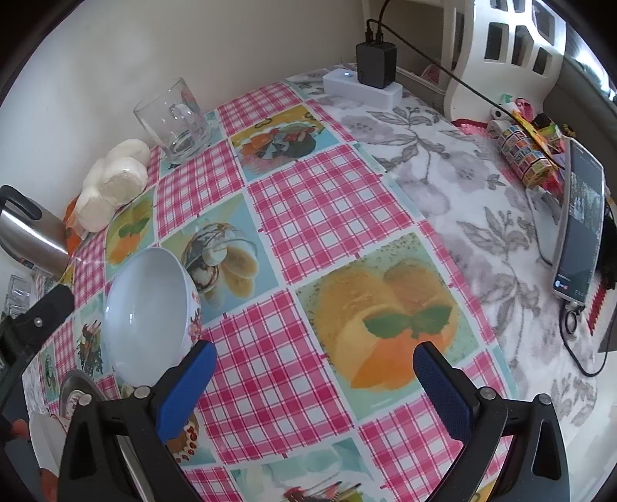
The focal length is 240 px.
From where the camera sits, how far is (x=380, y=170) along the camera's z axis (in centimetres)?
22.2

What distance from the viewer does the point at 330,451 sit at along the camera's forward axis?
0.476ft

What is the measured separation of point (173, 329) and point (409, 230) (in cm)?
22.1

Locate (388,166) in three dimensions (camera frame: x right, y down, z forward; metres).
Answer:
(0.080, -0.112, 0.224)

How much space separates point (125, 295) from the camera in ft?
0.572

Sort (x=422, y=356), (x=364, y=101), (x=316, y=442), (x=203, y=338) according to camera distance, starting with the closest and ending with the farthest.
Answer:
(x=422, y=356) → (x=316, y=442) → (x=203, y=338) → (x=364, y=101)

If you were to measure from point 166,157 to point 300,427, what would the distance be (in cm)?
39.6

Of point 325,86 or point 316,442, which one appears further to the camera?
point 325,86

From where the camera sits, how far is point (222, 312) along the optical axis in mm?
198

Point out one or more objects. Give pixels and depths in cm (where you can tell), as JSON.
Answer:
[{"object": "phone", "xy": [579, 224]}, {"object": "white power strip", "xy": [363, 91], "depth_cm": 25.4}]

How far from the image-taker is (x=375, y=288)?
184 mm

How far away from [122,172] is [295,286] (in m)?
0.301

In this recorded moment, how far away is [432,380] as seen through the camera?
84mm

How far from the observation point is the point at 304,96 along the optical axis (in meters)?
0.293

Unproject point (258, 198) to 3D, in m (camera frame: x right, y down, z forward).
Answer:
(-0.056, -0.077, 0.233)

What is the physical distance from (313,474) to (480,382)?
15.4 cm

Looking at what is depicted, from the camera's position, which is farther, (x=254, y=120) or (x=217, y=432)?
(x=254, y=120)

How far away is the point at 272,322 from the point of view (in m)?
0.188
